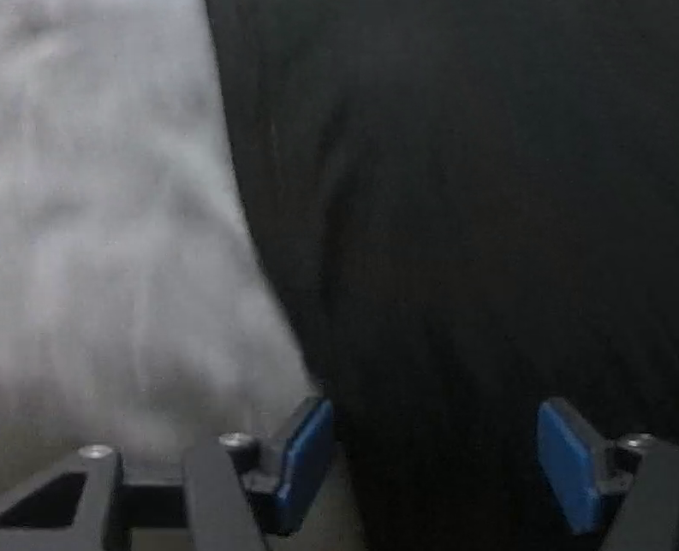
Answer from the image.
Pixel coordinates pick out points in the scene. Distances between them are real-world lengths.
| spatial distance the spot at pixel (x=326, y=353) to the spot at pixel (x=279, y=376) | 0.6 in |
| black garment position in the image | (x=527, y=171) |
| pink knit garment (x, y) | not in this picture |
